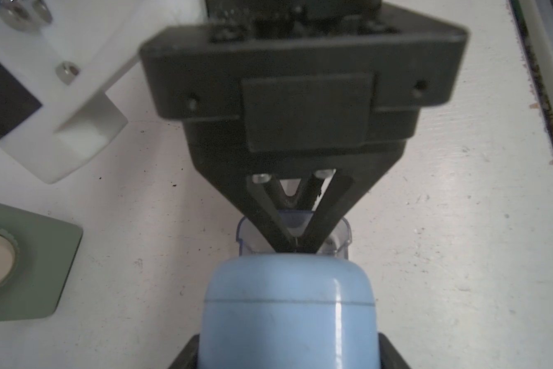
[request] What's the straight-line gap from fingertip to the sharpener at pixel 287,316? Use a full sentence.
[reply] Distance from the claw tips to the sharpener at pixel 287,316 is estimated at 29 millimetres.
